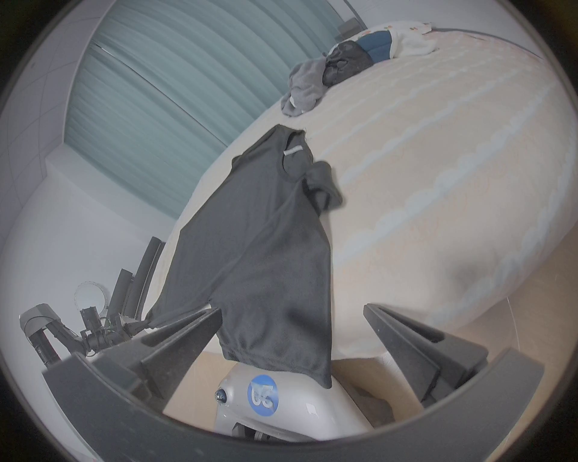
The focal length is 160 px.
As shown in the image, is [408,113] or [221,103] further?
[221,103]

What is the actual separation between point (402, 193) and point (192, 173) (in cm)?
224.0

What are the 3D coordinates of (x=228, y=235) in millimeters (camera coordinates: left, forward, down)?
(109, 272, 8)

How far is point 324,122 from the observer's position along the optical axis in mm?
259

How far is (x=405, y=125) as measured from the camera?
133mm

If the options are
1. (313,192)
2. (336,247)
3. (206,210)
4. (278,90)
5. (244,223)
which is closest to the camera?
(336,247)

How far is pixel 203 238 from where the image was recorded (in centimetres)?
36.0

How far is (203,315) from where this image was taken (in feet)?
0.24

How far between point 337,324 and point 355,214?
0.298 feet

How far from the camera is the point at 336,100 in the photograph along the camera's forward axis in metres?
0.29

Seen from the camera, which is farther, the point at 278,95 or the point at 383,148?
the point at 278,95

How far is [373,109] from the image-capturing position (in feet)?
0.61

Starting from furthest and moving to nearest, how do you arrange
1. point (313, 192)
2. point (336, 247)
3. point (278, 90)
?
point (278, 90)
point (313, 192)
point (336, 247)

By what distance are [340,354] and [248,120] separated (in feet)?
6.05

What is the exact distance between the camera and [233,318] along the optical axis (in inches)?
6.00

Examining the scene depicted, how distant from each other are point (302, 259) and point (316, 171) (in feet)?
0.33

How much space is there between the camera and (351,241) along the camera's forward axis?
0.12 meters

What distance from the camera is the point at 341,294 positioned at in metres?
0.11

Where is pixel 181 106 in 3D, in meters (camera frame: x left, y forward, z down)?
(1.123, 1.146, -1.306)

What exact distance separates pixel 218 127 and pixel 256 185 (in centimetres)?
166.3

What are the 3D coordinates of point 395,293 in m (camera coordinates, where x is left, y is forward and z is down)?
(-0.069, 0.085, 0.040)

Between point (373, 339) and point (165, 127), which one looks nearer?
point (373, 339)

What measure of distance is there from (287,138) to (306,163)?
124 mm
